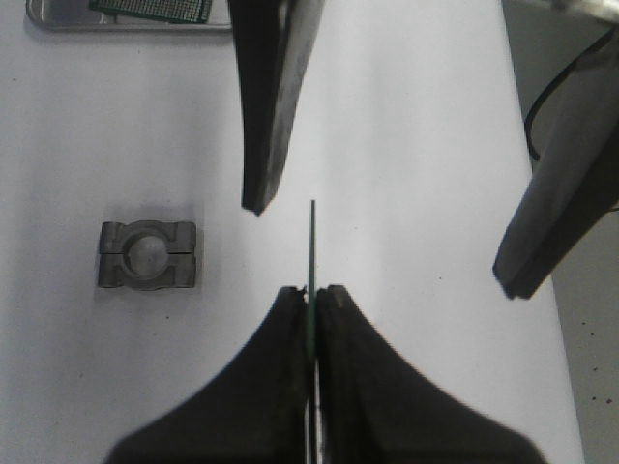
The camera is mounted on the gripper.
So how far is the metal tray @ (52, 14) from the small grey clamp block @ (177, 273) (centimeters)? 19.9
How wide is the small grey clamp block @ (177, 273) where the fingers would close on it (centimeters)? 5.3
